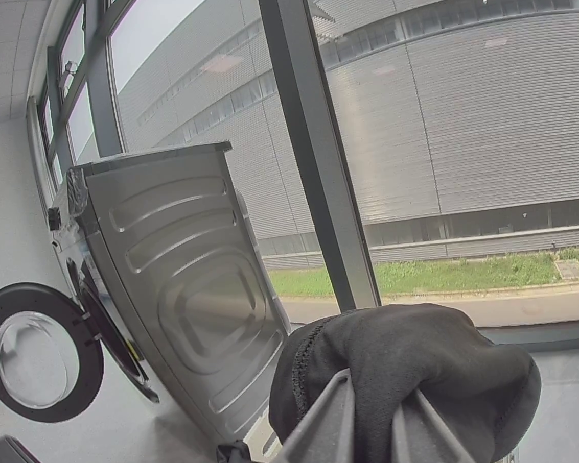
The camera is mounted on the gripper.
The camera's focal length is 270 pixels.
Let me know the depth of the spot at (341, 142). Its depth is about 31.1 inches.
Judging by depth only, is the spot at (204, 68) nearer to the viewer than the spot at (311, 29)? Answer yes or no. no
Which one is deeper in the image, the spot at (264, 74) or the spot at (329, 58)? The spot at (264, 74), by depth.
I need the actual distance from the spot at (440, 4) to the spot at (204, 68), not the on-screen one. I get 36.1 inches.
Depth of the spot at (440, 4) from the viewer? That's 18.5 inches.
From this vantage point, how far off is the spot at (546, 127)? The camera is 16.8 inches from the spot at (546, 127).
